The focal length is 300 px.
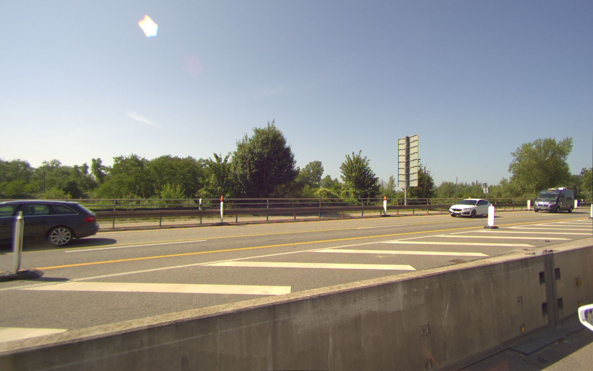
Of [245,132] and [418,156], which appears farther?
[418,156]

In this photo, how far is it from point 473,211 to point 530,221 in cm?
430

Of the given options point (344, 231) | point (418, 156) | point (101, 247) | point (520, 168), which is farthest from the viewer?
point (520, 168)

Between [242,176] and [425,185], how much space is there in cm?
2325

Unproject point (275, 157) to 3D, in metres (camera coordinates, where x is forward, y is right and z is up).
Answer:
(23.42, -1.81, 2.20)

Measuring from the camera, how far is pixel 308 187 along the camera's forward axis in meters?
26.6

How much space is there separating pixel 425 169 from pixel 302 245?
101 feet

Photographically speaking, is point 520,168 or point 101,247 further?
point 520,168

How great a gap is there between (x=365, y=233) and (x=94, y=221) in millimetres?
10218

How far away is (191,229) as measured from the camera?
43.3 ft

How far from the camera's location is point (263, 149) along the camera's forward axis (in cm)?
2237

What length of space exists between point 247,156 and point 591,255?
65.8ft

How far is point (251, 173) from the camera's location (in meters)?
22.6

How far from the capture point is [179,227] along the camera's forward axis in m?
14.1

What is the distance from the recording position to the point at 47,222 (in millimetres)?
9533

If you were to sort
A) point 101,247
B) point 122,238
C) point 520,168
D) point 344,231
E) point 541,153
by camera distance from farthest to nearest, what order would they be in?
point 520,168 → point 541,153 → point 344,231 → point 122,238 → point 101,247

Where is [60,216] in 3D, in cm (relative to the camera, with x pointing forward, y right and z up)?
(973, -763, -88)

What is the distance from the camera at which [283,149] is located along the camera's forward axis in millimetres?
23970

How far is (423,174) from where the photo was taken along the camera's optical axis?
35.4m

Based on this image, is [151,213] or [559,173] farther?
[559,173]

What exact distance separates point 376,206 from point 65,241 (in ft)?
62.6

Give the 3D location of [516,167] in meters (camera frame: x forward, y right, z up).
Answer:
(54.76, 39.19, 3.52)

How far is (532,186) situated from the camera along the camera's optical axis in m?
55.0
